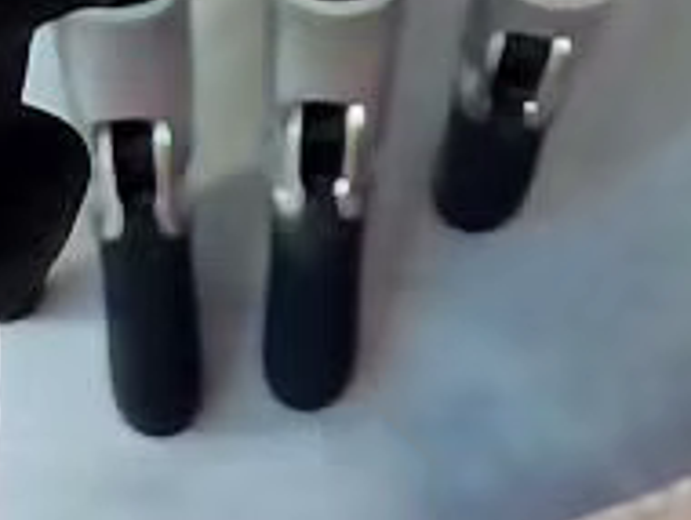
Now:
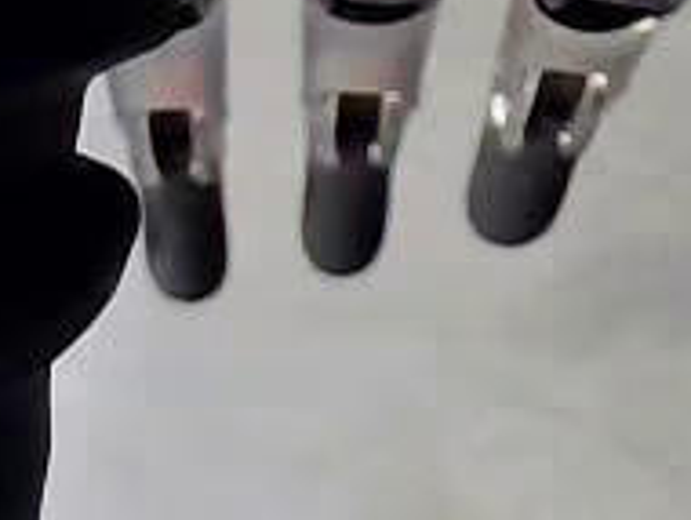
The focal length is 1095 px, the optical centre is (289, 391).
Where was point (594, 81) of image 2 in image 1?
on the gripper
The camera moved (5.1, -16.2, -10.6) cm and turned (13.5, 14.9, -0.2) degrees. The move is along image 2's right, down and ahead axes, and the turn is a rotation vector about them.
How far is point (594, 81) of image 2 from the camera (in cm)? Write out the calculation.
Same point in image 1: it moves with the camera, so can't triangulate
Depth: about 15.1 cm
